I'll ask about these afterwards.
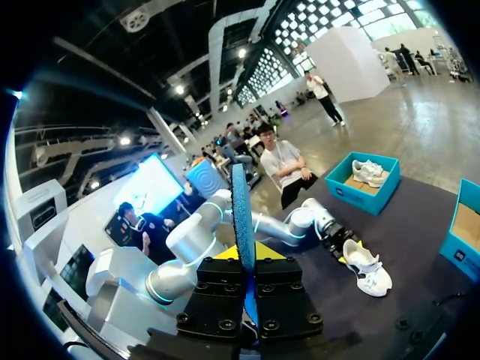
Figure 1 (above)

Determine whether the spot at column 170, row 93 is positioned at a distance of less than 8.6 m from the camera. yep
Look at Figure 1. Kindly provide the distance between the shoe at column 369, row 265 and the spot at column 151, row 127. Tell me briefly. Best guess: 7.40 m.
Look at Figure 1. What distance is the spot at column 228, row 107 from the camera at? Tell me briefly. Roughly 6.80 m from the viewpoint.
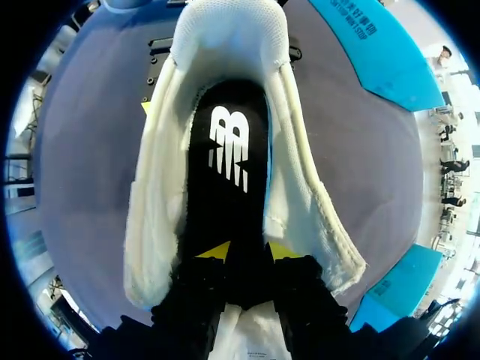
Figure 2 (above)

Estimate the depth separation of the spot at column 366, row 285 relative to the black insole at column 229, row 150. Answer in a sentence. Depth difference is 0.10 m.
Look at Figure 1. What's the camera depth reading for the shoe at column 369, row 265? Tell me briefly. 0.36 m or so.
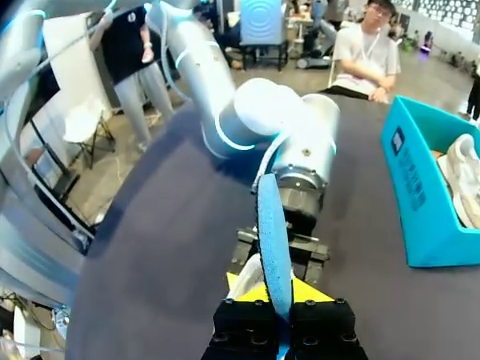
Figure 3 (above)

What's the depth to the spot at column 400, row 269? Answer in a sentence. It's 0.25 m away.
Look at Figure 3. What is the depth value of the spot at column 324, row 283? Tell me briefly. 0.27 m or so.
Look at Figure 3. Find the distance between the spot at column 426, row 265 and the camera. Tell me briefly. About 0.23 m from the camera.
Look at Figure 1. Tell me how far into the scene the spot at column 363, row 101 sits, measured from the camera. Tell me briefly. 3.92 m or so.
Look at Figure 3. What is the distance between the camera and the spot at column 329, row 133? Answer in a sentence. The camera is 0.33 m from the spot at column 329, row 133.
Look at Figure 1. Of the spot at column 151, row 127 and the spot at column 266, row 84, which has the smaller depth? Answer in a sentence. The spot at column 151, row 127 is closer.
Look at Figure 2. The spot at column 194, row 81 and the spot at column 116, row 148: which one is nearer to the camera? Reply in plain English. The spot at column 194, row 81, by the look of it.
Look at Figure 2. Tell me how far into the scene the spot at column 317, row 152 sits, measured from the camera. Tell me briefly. Close to 0.16 m.
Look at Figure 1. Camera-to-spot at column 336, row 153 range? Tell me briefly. 2.75 m.
